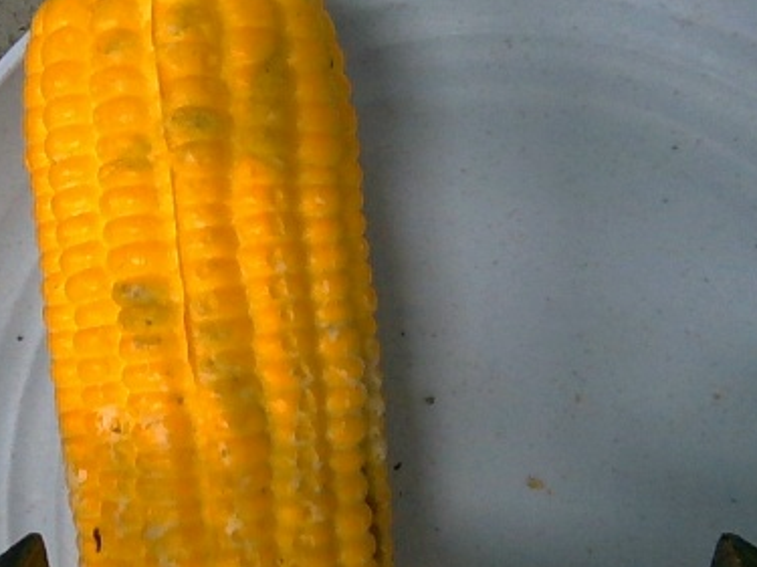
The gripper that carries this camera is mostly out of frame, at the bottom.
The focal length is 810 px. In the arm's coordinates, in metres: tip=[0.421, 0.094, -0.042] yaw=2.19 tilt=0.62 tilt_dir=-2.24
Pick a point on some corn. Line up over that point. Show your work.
Corn: pixel (206, 388)
Going straight down, the gripper lands at: (367, 547)
Error right in the picture ≈ -0.021 m
Error up in the picture ≈ 0.021 m
Picture right, in the arm's axes = (cos(yaw), sin(yaw)) = (cos(2.19), sin(2.19)) = (-0.580, 0.814)
Picture up, in the arm's axes = (-sin(yaw), cos(yaw)) = (-0.814, -0.580)
Move = error right × picture right + error up × picture up = -0.021 × (-0.580, 0.814) + 0.021 × (-0.814, -0.580) = (-0.005, -0.029) m
Target = tip + move = (0.421, 0.094) + (-0.005, -0.029) = (0.416, 0.065) m
Distance to move = √((-0.005)² + (-0.029)²) = 0.029 m
Lined up already (within 0.02 m)? 0.029 ≥ 0.02, so no
